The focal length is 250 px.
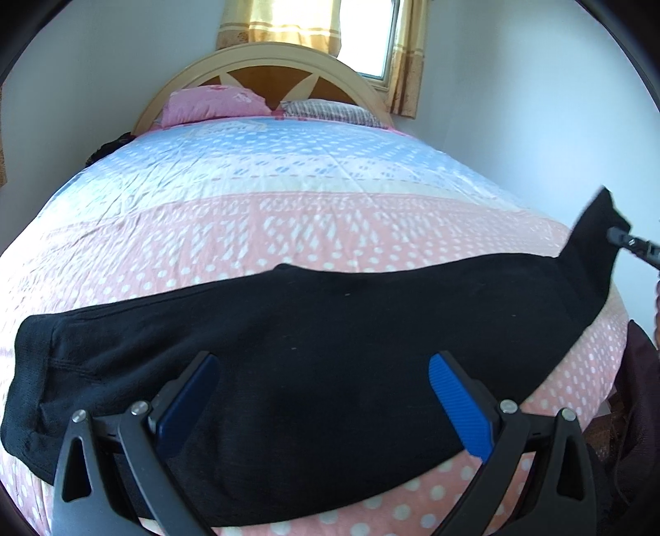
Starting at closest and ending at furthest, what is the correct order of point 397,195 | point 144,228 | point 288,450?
point 288,450
point 144,228
point 397,195

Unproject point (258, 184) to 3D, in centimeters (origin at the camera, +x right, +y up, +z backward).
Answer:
(-9.9, 15.3, -36.7)

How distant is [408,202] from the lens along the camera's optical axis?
0.394 meters

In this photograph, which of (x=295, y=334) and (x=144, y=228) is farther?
(x=144, y=228)

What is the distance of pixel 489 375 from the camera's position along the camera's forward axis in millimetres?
151

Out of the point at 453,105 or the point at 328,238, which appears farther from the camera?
the point at 453,105

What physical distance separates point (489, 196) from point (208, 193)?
2.210 feet

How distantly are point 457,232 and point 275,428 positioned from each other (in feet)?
1.125

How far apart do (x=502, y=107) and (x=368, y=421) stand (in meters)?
2.205

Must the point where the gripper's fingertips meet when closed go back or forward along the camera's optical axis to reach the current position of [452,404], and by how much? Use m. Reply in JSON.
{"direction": "back", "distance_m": 0.052}

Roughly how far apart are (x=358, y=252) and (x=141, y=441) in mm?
248

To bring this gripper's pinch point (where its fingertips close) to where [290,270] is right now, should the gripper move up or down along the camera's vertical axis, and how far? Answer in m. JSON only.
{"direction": "up", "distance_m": 0.044}

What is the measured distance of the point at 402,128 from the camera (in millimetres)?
1746

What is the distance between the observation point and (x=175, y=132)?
812 millimetres

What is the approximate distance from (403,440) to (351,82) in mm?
1994

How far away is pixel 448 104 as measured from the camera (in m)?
1.630

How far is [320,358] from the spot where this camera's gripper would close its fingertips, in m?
0.023

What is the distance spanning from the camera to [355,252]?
262 millimetres

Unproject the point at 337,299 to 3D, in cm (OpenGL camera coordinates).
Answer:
(1.2, -1.3, -18.4)

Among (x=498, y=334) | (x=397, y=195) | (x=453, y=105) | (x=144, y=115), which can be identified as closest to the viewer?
(x=498, y=334)

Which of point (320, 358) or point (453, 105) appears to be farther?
point (453, 105)

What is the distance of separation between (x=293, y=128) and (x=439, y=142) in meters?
1.717

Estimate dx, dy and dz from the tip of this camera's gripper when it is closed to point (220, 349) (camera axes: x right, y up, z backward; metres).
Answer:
(-0.062, -0.007, -0.012)

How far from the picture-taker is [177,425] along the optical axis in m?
0.063

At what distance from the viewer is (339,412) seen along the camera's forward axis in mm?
128

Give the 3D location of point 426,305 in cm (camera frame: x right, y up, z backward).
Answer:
(8.7, -2.0, -19.7)

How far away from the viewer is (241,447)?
0.105 m
